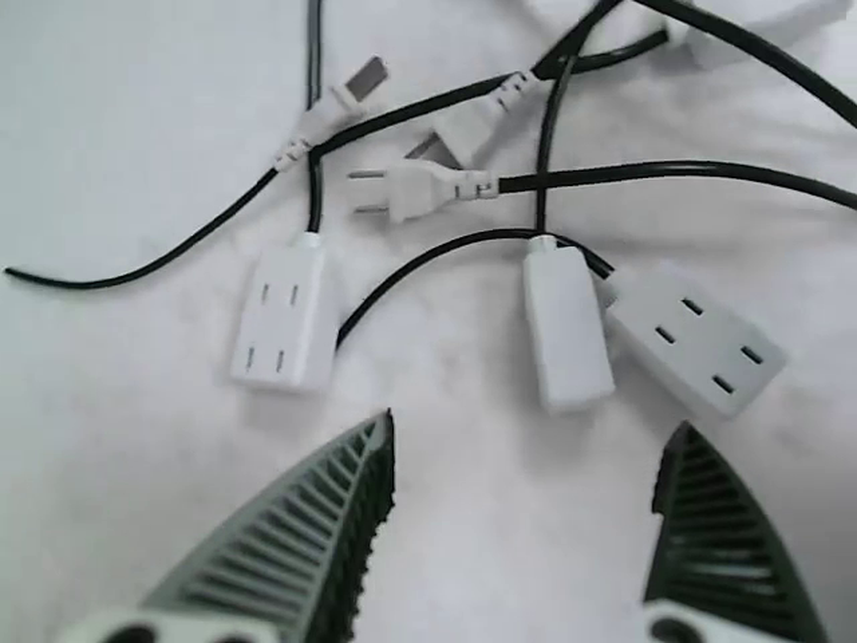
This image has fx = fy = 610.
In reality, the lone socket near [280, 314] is 0.03 meters wide.
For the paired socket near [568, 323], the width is 0.02 meters.
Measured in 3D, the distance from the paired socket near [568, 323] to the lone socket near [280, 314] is 0.09 meters.
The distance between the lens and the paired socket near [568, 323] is 0.18 meters.
